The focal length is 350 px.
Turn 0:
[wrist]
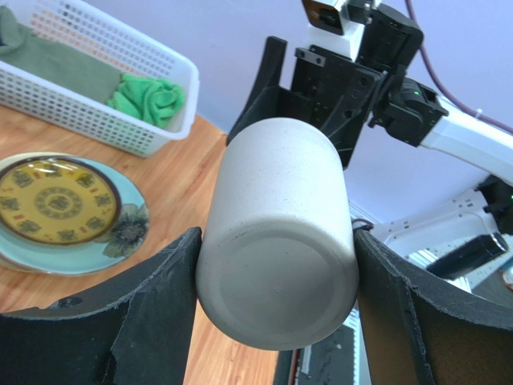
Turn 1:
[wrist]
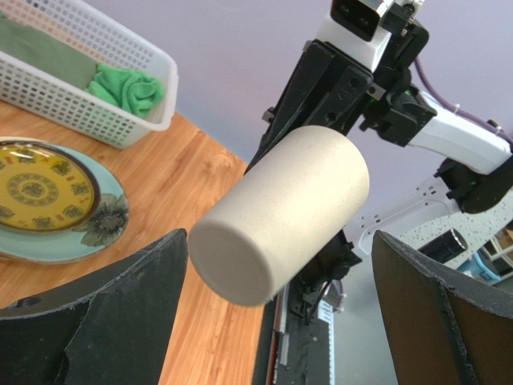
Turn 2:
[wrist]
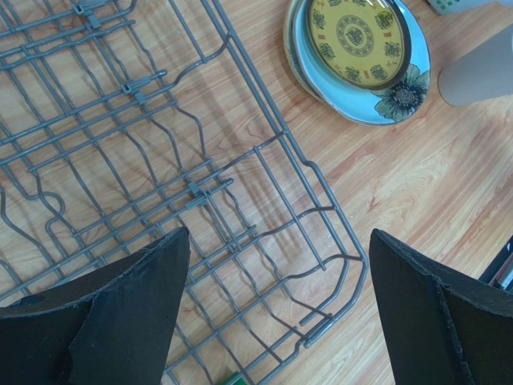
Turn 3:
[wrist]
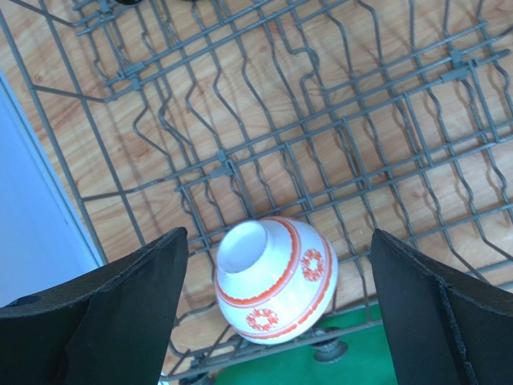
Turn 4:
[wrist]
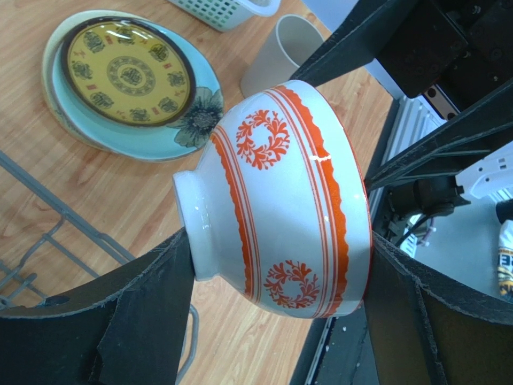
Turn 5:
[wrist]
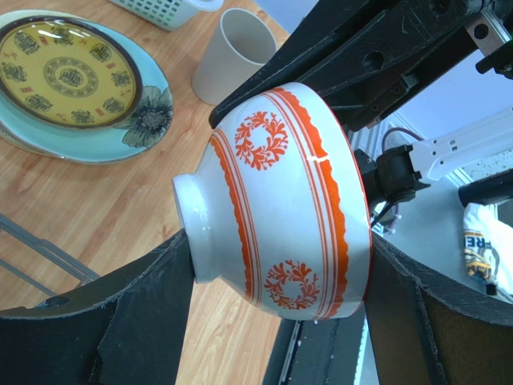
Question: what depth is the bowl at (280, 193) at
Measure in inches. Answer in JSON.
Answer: {"answer_in": 4.7}

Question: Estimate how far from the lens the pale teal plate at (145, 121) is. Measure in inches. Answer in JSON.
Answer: {"answer_in": 17.9}

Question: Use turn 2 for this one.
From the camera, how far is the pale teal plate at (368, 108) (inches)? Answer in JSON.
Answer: {"answer_in": 16.5}

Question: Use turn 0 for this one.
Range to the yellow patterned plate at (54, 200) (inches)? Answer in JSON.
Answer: {"answer_in": 19.2}

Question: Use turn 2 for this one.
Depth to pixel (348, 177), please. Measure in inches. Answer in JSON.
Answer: {"answer_in": 17.2}

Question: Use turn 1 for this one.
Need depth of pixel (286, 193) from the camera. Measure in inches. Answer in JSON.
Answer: {"answer_in": 7.7}

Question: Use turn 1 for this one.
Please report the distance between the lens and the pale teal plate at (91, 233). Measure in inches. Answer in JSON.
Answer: {"answer_in": 18.7}

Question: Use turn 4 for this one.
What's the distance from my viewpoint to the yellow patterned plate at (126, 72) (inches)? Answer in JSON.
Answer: {"answer_in": 17.2}

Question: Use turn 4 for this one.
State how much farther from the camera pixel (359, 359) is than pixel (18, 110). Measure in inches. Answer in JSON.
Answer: {"answer_in": 4.9}

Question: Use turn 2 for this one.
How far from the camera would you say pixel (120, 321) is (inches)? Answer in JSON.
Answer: {"answer_in": 3.4}

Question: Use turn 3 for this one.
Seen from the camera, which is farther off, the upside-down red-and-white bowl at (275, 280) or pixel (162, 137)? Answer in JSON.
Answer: {"answer": "pixel (162, 137)"}

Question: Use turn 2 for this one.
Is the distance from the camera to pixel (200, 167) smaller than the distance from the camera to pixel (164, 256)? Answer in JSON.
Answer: {"answer": false}

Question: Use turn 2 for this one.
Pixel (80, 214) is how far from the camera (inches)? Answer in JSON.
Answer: {"answer_in": 13.3}

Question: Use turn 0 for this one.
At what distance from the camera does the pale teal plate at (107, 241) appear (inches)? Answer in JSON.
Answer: {"answer_in": 19.3}

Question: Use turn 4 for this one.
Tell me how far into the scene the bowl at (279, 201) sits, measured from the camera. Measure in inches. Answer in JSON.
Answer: {"answer_in": 4.7}

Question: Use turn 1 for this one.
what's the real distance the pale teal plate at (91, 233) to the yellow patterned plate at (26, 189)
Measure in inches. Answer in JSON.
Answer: {"answer_in": 3.8}

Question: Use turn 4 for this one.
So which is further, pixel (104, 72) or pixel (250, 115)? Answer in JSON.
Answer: {"answer": "pixel (104, 72)"}

